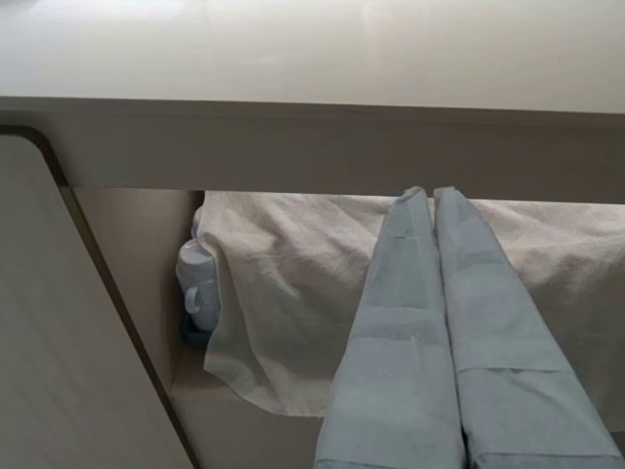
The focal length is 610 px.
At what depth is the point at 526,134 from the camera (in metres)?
0.503

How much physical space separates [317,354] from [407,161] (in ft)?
1.400

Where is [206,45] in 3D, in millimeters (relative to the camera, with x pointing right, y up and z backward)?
(-101, 183, -605)

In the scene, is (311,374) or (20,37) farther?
(311,374)

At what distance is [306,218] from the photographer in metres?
0.863

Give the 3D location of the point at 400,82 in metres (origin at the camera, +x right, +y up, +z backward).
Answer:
(0.078, 0.134, -0.531)

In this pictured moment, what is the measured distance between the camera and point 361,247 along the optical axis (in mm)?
839

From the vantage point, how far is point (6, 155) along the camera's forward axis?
59.8 centimetres

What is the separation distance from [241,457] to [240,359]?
8.69 inches

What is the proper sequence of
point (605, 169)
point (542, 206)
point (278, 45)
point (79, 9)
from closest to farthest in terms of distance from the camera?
point (605, 169) → point (278, 45) → point (79, 9) → point (542, 206)

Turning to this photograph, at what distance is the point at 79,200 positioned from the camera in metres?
0.651

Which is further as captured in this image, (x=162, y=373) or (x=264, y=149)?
(x=162, y=373)

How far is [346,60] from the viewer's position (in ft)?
1.857

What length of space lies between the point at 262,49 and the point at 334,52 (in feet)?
0.231

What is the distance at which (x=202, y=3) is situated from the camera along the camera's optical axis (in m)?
0.682

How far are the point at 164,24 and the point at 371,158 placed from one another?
0.891 feet

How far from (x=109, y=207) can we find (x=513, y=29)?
1.548ft

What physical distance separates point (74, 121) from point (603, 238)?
64.1 cm

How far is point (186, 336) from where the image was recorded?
928mm

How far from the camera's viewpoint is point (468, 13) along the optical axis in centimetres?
62.8

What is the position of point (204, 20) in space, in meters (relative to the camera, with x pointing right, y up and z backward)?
(-0.110, 0.222, -0.649)

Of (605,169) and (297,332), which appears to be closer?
(605,169)

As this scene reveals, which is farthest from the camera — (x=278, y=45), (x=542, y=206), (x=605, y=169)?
(x=542, y=206)
